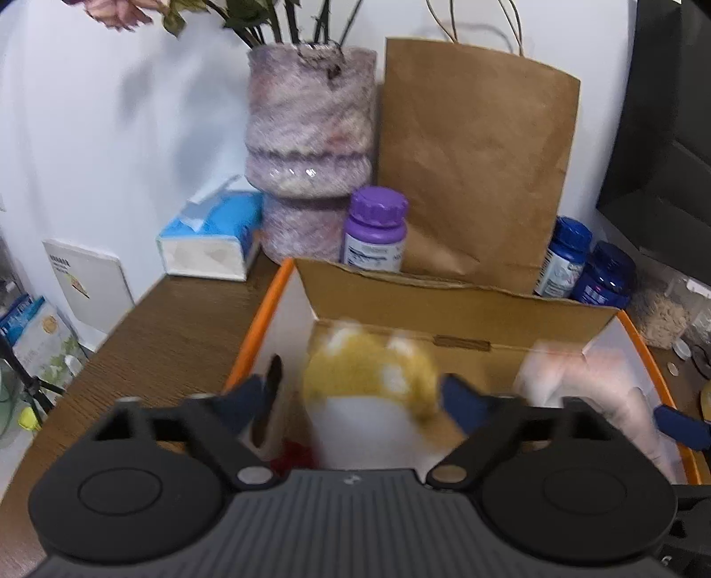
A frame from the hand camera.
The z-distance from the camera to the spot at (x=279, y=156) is 27.5 cm.
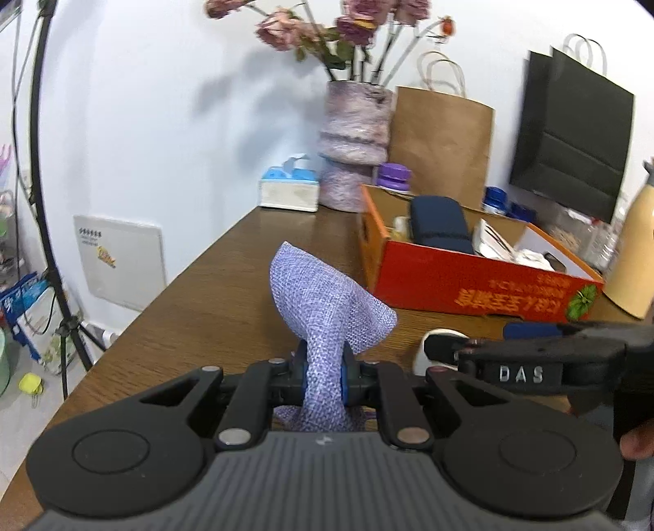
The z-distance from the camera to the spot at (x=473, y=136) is 48.9 cm.
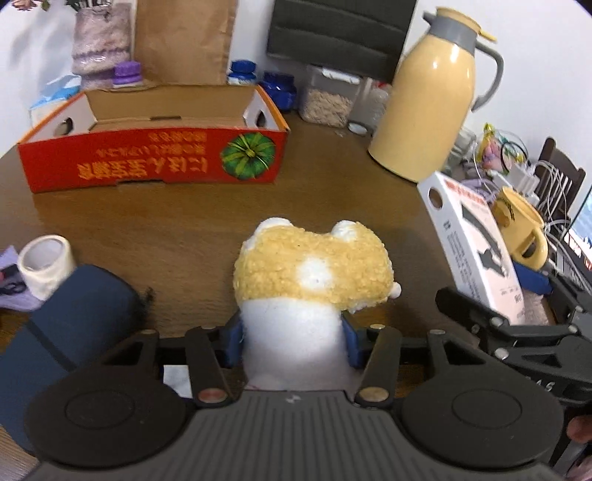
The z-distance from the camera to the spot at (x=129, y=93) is 35.8 cm.
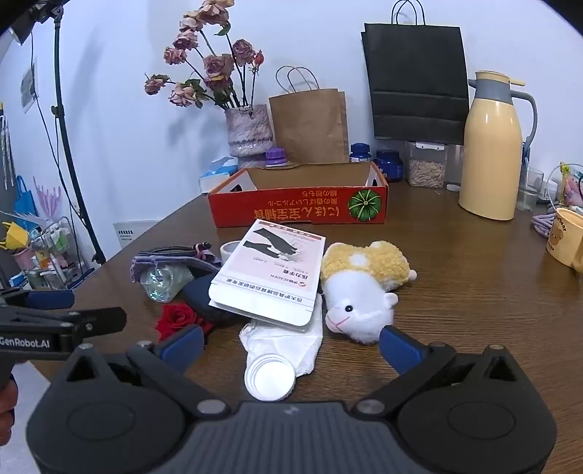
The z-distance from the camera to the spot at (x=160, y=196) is 103.3 cm.
